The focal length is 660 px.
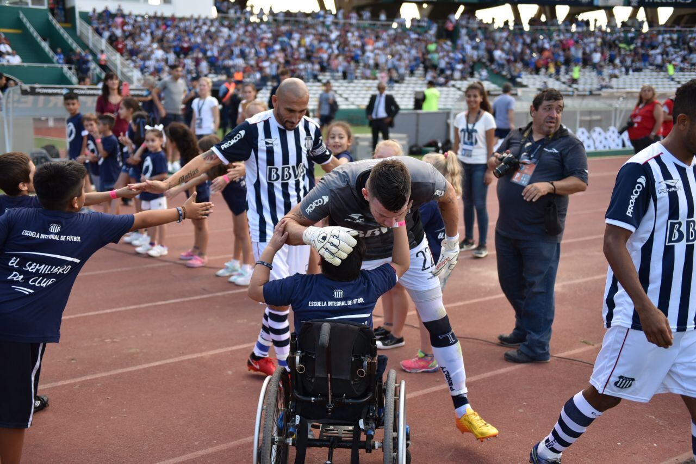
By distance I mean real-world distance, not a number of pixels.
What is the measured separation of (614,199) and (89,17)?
112ft

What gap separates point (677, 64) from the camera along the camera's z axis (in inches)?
1827

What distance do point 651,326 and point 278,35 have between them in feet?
116

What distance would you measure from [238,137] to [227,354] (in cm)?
187

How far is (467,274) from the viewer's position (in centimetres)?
822

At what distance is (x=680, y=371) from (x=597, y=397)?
1.37 feet

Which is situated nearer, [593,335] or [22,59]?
[593,335]

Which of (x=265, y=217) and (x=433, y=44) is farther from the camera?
(x=433, y=44)

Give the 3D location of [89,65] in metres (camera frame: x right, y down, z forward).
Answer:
(-10.09, -6.51, 25.89)

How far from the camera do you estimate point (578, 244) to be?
33.0 feet

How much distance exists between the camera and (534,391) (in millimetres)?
4914

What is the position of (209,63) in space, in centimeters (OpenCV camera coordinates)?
(-656, -796, 3136)

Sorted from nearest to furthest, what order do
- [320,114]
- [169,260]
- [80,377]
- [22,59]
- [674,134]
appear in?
[674,134] → [80,377] → [169,260] → [320,114] → [22,59]

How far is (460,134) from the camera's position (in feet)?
30.9

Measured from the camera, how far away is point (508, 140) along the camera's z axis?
5688 mm

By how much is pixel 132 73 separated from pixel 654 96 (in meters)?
20.5

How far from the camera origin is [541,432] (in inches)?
169

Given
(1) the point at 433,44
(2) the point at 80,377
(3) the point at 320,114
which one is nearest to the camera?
(2) the point at 80,377

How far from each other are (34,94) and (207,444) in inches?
501

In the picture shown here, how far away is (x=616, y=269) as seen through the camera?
10.3 feet

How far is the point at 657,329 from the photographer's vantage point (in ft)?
9.91

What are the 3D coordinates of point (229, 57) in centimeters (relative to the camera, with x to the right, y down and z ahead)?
(-578, -849, 3222)

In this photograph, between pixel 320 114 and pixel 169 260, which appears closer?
pixel 169 260
